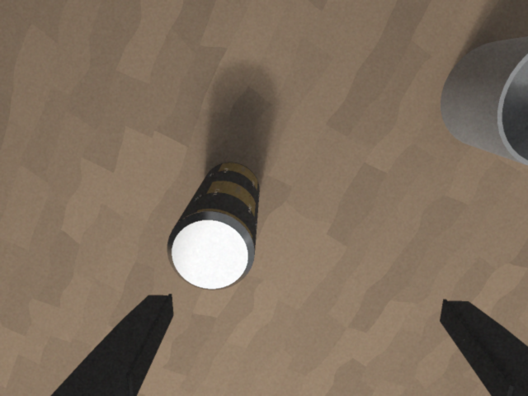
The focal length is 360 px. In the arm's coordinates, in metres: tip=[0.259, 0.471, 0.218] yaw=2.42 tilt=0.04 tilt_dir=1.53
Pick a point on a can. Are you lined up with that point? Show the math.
Can: pixel (217, 229)
Spot straight below the gripper: (282, 162)
Error right in the picture ≈ -0.042 m
Error up in the picture ≈ -0.009 m
Picture right, in the arm's axes = (cos(yaw), sin(yaw)) = (cos(2.42), sin(2.42)) = (-0.751, 0.661)
Picture up, in the arm's axes = (-sin(yaw), cos(yaw)) = (-0.661, -0.751)
Move = error right · picture right + error up · picture up = -0.042 · (-0.751, 0.661) + (-0.009) · (-0.661, -0.751) = (0.037, -0.021) m
Target = tip + move = (0.259, 0.471) + (0.037, -0.021) = (0.296, 0.450) m
Distance to move = √(0.037² + (-0.021)²) = 0.043 m
Lined up (within 0.02 m)? 0.043 ≥ 0.02, so no
